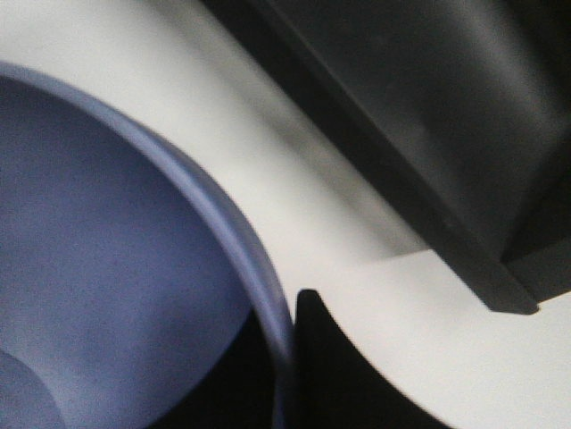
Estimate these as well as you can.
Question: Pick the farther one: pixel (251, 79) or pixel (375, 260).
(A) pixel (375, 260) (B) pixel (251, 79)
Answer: A

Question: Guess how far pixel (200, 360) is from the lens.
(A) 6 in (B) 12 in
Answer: A

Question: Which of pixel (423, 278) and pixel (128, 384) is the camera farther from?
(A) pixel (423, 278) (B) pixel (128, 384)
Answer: A

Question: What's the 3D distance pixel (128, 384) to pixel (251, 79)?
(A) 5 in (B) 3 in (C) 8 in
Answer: C

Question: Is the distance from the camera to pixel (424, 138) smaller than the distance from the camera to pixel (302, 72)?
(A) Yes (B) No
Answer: B

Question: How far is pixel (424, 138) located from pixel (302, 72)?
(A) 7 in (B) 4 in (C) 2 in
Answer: B

